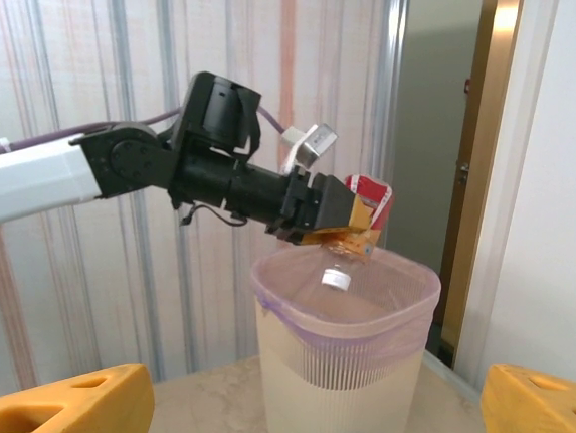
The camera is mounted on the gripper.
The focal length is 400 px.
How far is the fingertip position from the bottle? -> 34.7 cm
